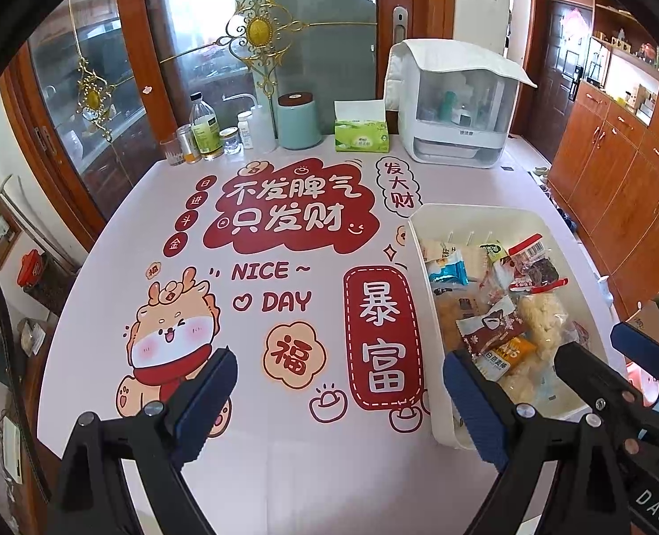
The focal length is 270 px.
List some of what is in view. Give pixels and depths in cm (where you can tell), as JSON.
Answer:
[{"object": "teal canister", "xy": [299, 121], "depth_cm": 59.2}, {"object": "green tissue box", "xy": [362, 137], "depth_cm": 59.1}, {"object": "brown packet", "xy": [490, 328], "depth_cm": 26.5}, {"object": "white bin", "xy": [423, 261]}, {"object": "white lidded appliance", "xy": [459, 115], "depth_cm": 47.8}]

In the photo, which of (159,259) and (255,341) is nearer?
(255,341)

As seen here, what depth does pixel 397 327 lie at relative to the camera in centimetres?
34.5

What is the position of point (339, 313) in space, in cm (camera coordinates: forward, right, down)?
(36.5, 1.3, 6.2)

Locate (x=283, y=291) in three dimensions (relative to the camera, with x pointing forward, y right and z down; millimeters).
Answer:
(393, -67, 34)

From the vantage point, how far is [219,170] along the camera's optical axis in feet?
2.065

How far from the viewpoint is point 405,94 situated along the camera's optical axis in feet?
1.673

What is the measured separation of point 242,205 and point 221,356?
474mm

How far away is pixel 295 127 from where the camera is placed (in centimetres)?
60.2

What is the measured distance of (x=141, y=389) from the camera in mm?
299

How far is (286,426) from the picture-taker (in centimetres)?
27.5

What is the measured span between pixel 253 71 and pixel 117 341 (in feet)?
2.289

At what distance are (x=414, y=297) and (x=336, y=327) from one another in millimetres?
115

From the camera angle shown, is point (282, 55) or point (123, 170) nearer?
point (282, 55)

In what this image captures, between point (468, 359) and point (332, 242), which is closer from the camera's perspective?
point (468, 359)

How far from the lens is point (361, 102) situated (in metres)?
0.587

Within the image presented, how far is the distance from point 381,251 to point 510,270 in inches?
7.99

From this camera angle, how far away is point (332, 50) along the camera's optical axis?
536 mm
